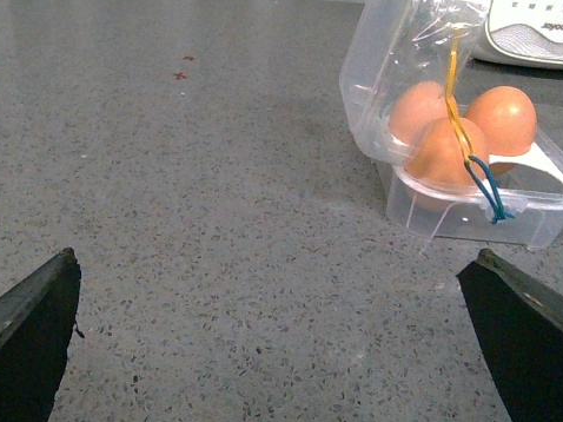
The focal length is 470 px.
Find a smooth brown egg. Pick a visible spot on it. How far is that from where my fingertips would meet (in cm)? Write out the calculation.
Where the fingertips would meet: at (270, 266), depth ~ 10.2 cm
Smooth brown egg: at (503, 112), depth ~ 27.5 cm
Ahead = object depth - fingertip depth = 27.5 - 10.2 = 17.3 cm
Right of the fingertips ~ 15.3 cm
Down from the fingertips ~ -5.4 cm
Total distance = sqrt(ahead**2 + right**2 + down**2) = sqrt(17.3**2 + 15.3**2 + (-5.4)**2) = 23.7 cm
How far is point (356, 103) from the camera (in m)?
0.272
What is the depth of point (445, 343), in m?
0.202
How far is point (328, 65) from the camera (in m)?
0.483
